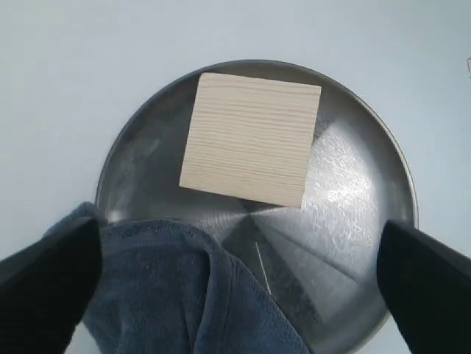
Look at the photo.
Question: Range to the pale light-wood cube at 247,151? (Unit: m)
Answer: 0.232 m.

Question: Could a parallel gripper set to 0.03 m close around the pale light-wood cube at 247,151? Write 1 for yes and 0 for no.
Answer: 0

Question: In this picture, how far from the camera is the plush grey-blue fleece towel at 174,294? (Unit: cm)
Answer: 30.0 cm.

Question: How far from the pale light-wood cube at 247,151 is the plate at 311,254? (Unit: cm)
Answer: 12.0 cm.

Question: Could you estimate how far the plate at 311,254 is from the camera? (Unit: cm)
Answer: 30.0 cm.

